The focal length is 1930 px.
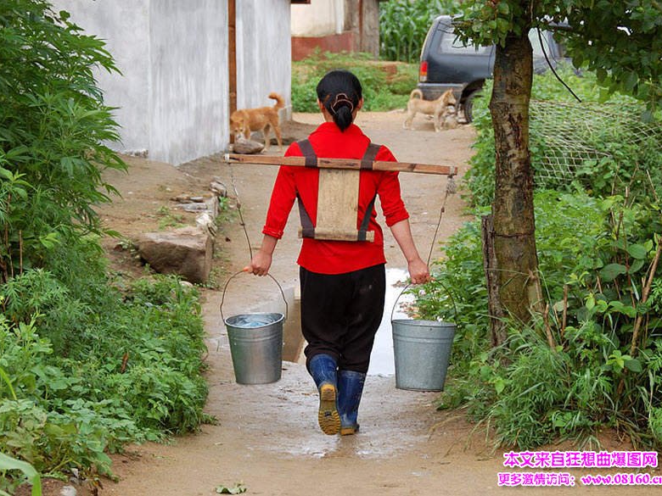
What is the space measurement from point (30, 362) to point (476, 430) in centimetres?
259

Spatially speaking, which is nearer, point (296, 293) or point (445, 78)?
point (296, 293)

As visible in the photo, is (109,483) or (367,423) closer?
(109,483)

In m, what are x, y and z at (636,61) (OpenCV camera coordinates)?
(1.41, -0.86, 8.91)

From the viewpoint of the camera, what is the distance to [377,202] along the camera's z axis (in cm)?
2605

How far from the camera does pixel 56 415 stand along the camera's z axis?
24.8 ft

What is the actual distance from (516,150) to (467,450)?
1498mm

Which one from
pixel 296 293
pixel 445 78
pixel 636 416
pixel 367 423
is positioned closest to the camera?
pixel 636 416

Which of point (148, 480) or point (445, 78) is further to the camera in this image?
point (445, 78)

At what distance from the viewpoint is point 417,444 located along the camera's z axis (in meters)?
9.46

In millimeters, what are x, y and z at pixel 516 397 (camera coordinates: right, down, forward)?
(829, 668, 8625)

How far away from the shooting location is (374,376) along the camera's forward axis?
13.1 m

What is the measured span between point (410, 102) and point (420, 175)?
40.1 ft

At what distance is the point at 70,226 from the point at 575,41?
2812 millimetres

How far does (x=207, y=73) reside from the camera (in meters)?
29.3

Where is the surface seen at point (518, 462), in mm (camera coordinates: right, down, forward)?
(802, 916, 8234)

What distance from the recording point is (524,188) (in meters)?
9.35

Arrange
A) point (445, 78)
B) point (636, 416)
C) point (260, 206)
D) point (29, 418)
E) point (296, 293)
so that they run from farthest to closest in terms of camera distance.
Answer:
point (445, 78), point (260, 206), point (296, 293), point (636, 416), point (29, 418)

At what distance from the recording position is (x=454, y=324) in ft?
31.7

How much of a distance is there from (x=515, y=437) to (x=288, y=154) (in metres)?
1.80

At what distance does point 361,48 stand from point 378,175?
5336cm

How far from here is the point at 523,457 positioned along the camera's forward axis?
8.30 m

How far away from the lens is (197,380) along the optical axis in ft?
35.3
